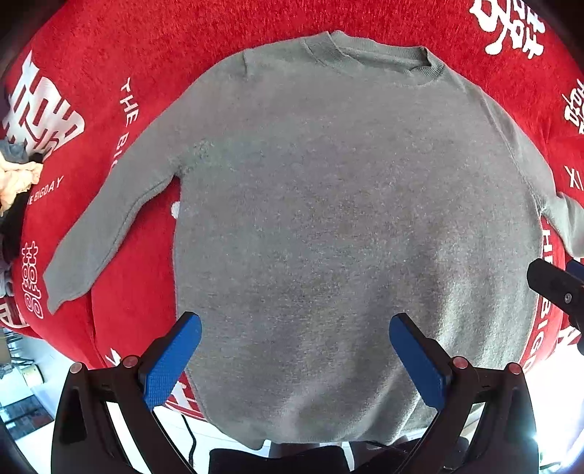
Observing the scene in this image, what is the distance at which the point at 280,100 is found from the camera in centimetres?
25.7

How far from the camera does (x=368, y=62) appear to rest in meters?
0.250

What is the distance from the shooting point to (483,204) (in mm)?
206

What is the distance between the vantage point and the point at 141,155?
0.253 meters

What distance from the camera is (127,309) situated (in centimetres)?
25.2

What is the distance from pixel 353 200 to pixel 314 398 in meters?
0.223

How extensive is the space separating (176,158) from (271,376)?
0.287 meters

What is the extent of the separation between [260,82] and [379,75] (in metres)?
0.185

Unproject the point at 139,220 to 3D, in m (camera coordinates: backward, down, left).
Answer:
(-0.260, -0.040, 0.214)

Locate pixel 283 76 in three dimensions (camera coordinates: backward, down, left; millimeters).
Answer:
(-262, -258, 13)

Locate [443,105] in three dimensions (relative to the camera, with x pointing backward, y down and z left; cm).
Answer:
(-23.1, -21.7, -22.9)

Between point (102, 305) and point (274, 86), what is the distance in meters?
0.436

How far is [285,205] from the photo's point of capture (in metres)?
0.235

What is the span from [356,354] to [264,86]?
36.5cm

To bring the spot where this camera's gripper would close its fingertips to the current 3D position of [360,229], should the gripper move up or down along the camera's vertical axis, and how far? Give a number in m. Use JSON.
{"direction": "up", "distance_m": 0.054}

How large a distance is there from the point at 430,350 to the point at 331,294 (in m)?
0.147

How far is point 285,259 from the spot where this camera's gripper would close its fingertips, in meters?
0.100

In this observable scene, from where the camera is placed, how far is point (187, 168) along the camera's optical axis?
25.0 cm

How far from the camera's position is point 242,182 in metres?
0.244

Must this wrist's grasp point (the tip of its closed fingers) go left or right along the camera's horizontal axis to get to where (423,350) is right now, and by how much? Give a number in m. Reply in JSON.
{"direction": "right", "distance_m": 0.054}

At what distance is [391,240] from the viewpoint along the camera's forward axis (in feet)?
0.712

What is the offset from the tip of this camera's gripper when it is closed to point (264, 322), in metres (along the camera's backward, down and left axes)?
(-0.092, 0.041, 0.029)
